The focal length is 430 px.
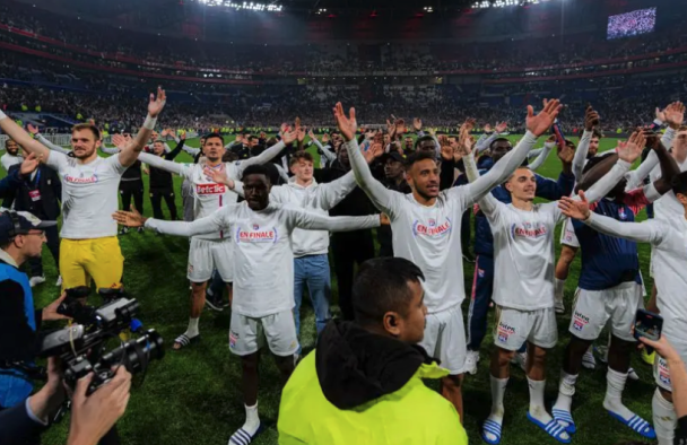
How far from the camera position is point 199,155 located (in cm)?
891

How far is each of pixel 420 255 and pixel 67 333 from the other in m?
2.75

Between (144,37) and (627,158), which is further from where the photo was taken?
(144,37)

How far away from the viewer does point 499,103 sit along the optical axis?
60162 millimetres

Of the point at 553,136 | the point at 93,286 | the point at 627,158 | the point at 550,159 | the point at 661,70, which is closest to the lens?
the point at 627,158

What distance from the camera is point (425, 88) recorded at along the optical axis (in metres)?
63.1

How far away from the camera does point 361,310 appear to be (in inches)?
79.2

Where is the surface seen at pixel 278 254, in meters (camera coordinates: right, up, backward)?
(-0.62, -0.29, -4.04)

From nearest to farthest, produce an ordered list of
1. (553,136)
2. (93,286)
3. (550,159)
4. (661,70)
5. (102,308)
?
1. (102,308)
2. (93,286)
3. (553,136)
4. (550,159)
5. (661,70)

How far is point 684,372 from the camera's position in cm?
210

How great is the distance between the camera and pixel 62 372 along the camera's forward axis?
2.00 meters

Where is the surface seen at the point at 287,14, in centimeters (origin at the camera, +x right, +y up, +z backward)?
(-857, 3187, -6170)

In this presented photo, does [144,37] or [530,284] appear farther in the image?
[144,37]

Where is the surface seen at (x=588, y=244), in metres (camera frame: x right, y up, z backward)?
(2.53, -0.20, -4.61)

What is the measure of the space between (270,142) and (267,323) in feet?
24.2

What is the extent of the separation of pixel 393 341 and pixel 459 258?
8.21 feet

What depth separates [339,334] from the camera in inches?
65.1

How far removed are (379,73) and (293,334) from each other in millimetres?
62884

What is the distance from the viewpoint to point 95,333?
1.96 meters

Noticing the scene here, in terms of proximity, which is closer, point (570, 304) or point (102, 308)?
point (102, 308)

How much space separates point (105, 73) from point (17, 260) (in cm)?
5358

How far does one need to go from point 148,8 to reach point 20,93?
24323mm

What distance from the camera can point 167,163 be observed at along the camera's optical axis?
6.03m
